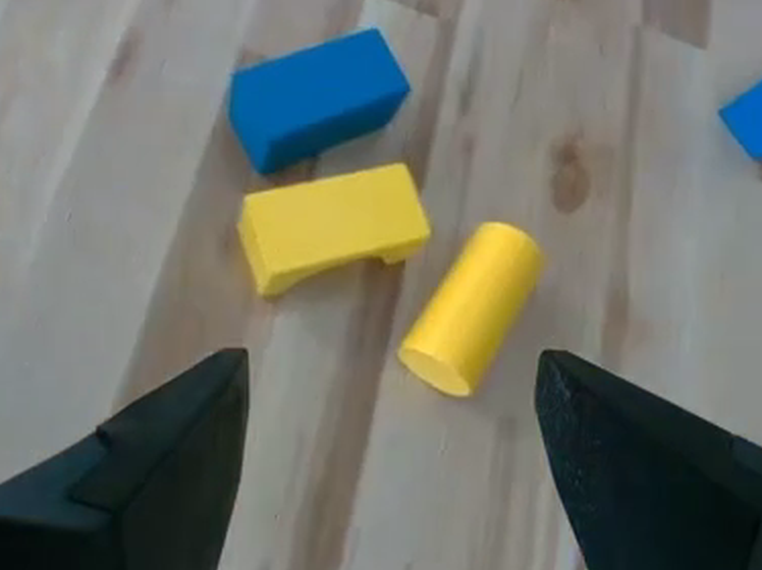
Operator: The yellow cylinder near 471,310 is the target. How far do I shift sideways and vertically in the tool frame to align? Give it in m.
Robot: Shift 0.03 m right and 0.04 m down.
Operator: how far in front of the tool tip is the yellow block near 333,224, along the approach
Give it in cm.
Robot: The yellow block near 333,224: 12 cm.
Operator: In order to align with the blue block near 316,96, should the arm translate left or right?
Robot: left
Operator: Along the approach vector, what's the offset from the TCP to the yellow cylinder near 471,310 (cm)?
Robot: 12 cm along the approach axis.
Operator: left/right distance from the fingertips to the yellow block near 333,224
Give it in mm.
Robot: 15 mm left, more or less.
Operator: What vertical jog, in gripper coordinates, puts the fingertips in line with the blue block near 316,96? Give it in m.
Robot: It's 0.03 m up in the gripper's frame.
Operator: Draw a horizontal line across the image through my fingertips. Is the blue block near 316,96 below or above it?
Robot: In the image, the blue block near 316,96 is above the fingertips.
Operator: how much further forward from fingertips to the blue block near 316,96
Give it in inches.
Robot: 6 in in the pointing direction.
